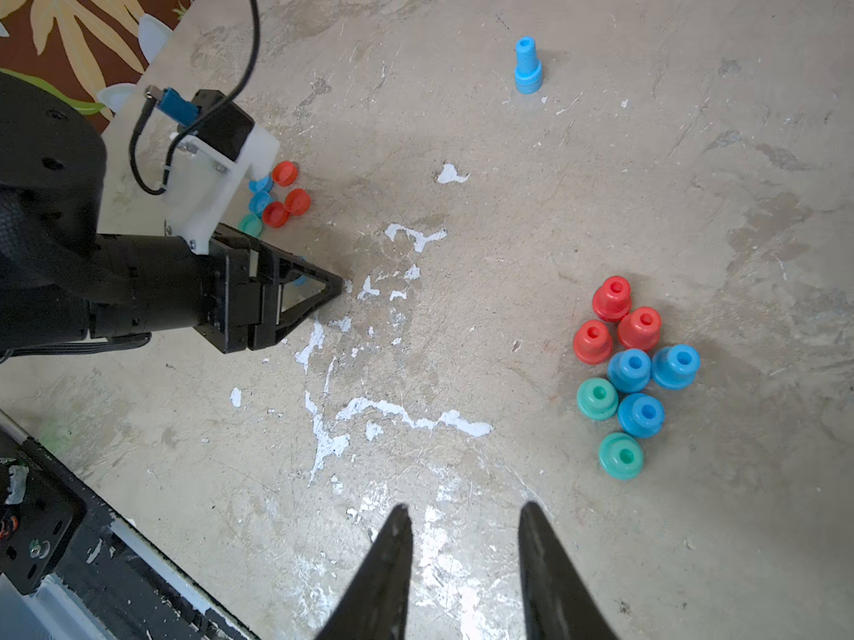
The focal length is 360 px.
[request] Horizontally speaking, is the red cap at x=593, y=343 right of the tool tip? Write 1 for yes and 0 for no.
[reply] 1
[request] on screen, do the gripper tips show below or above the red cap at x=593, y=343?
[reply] below
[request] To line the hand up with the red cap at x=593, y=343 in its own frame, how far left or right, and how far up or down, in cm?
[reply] right 8.2 centimeters, down 2.7 centimeters
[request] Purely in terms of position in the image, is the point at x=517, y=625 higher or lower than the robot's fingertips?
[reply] lower
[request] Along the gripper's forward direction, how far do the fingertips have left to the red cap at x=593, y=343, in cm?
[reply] 13.6 centimeters
